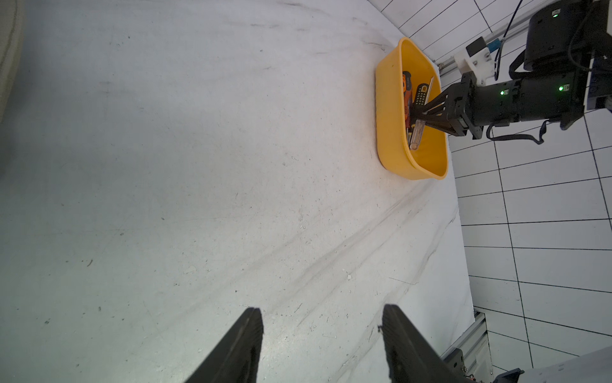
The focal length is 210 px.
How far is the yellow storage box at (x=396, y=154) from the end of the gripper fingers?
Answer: 350 millimetres
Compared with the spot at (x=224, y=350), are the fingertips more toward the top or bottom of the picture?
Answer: top
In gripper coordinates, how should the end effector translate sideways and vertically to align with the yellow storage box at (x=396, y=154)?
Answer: right 149 millimetres / down 33 millimetres
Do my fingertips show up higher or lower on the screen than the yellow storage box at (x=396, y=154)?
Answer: lower
